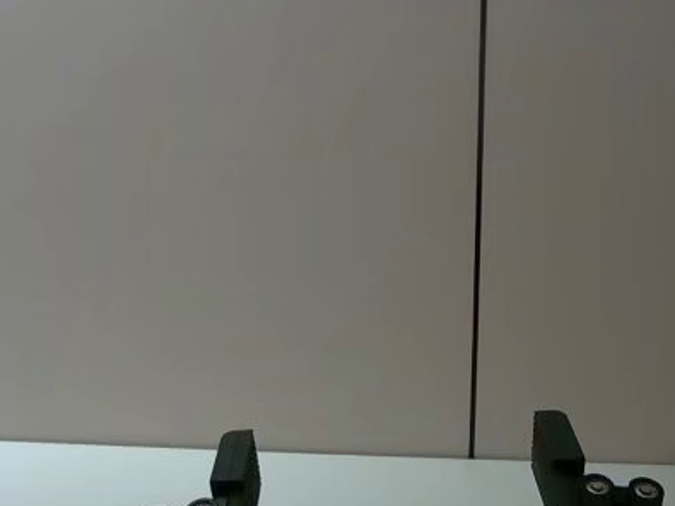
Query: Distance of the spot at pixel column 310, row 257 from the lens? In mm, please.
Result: Close to 513 mm.
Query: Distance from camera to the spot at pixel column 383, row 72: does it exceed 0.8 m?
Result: nope
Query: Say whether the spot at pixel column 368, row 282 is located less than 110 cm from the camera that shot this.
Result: yep
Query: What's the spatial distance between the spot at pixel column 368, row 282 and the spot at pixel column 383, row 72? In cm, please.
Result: approx 15.6 cm
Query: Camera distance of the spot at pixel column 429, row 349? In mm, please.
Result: Looks like 522 mm.
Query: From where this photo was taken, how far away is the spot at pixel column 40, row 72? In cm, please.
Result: The spot at pixel column 40, row 72 sits about 50.0 cm away.
